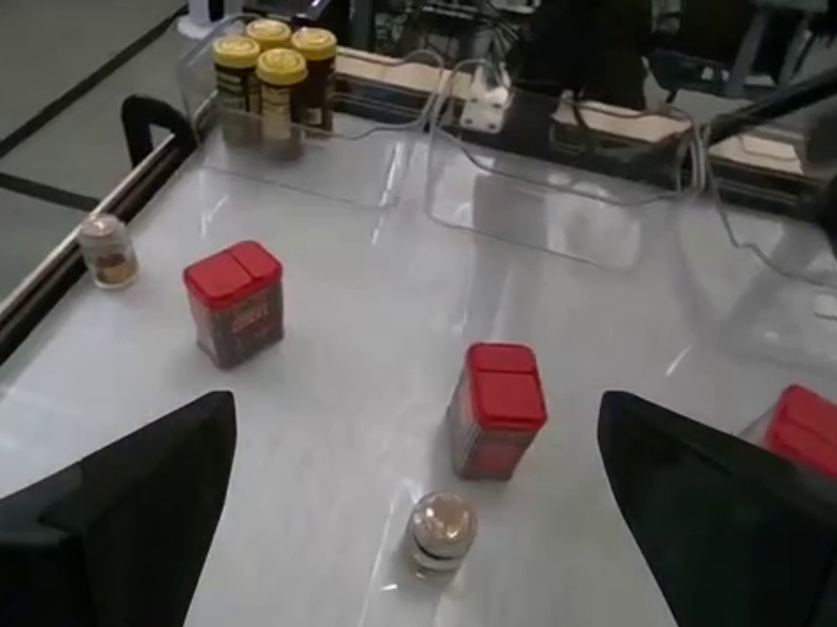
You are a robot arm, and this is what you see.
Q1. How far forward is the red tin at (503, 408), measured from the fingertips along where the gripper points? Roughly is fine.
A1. 9 inches

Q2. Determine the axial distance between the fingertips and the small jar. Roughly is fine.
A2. 7 inches

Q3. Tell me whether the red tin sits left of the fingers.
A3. No

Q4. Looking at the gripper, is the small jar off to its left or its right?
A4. Right

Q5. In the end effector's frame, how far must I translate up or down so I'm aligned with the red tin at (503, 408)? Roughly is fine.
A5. Down 5 inches

